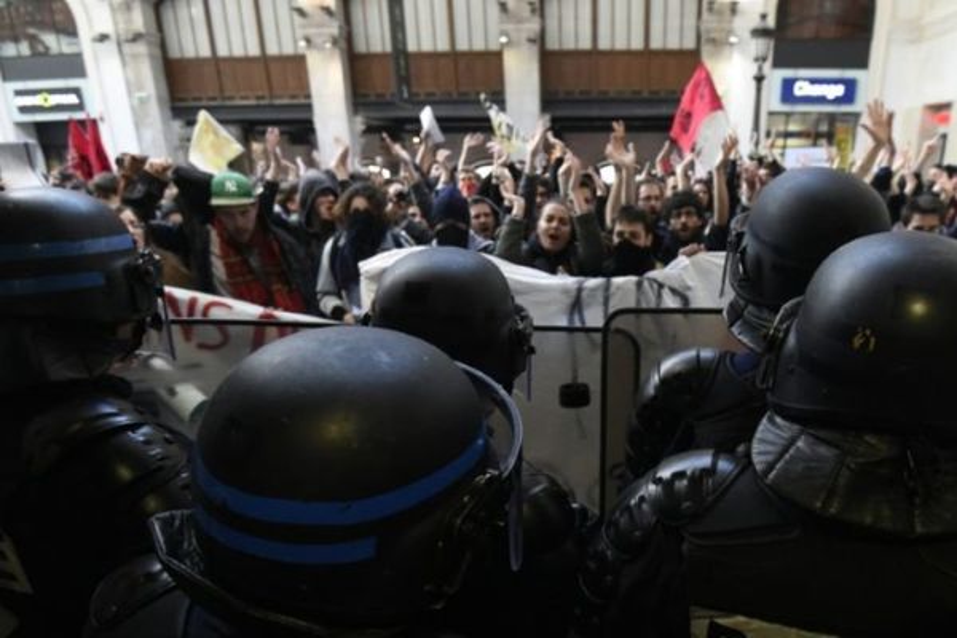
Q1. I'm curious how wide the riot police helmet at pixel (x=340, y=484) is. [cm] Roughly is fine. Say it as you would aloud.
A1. twenty-seven centimetres

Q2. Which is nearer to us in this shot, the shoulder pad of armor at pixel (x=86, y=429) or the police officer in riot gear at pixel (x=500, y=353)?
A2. the shoulder pad of armor

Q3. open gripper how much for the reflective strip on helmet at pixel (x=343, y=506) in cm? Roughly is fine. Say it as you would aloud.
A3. two centimetres

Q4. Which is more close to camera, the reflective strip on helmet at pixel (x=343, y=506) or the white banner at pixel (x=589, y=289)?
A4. the reflective strip on helmet

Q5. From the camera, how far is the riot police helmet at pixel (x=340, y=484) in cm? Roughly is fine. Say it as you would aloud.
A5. sixty-five centimetres

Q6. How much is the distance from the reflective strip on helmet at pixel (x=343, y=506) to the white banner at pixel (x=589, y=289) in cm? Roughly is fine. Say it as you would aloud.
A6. one hundred thirty-three centimetres

